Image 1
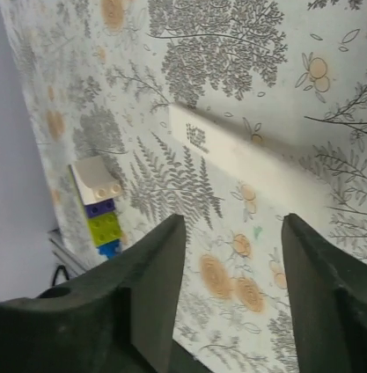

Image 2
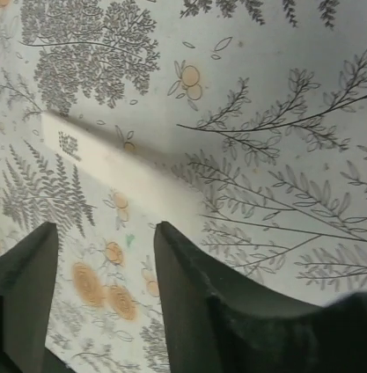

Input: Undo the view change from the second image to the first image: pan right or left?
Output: right
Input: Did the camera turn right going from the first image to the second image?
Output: yes
